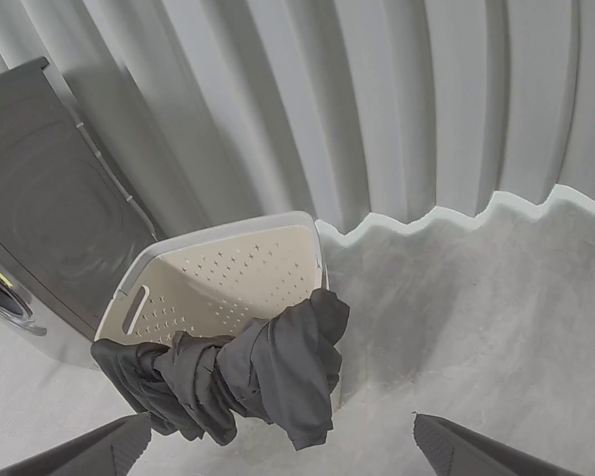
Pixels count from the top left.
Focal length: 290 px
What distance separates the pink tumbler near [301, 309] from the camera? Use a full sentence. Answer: I can't find the pink tumbler in this picture.
